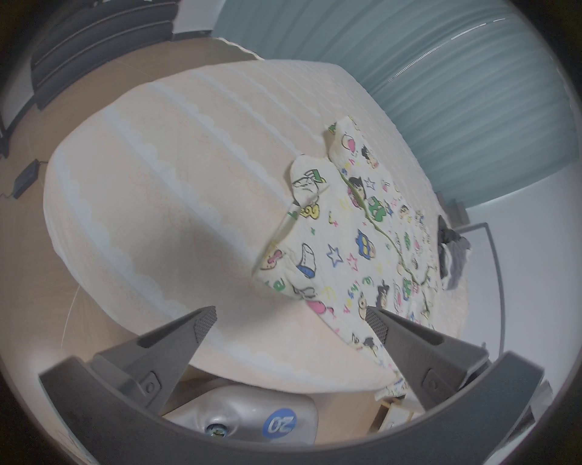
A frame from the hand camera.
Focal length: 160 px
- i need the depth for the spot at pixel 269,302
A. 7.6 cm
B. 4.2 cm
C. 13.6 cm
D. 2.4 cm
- C
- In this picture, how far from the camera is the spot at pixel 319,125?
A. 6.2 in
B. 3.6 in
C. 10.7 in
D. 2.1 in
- C
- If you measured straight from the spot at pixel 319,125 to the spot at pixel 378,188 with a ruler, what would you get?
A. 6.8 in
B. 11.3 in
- A
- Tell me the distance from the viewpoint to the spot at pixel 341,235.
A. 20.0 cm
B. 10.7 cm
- A
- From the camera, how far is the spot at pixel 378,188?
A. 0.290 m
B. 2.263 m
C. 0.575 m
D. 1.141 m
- A
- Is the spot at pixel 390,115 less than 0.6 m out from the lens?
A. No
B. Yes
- A
